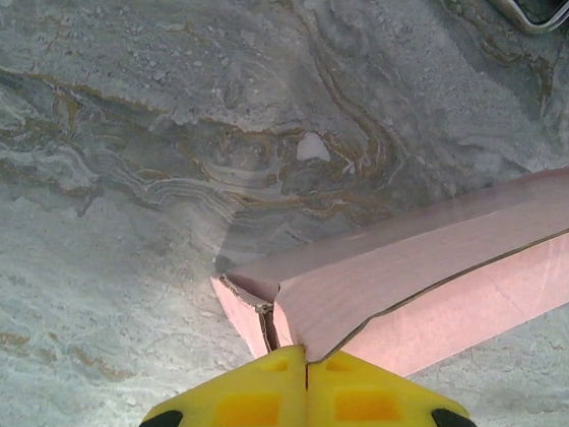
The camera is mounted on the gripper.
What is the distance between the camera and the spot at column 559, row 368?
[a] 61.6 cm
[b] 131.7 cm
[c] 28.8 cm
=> [c] 28.8 cm
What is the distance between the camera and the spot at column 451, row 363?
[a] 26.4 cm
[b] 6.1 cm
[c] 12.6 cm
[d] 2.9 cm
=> [a] 26.4 cm
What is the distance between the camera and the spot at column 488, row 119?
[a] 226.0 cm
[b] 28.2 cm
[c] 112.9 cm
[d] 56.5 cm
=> [b] 28.2 cm
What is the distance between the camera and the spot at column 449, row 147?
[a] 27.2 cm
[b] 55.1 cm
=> [a] 27.2 cm
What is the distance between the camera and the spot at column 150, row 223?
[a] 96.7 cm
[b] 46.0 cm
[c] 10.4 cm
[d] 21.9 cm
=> [d] 21.9 cm
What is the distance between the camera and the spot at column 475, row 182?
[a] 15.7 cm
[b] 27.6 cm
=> [b] 27.6 cm
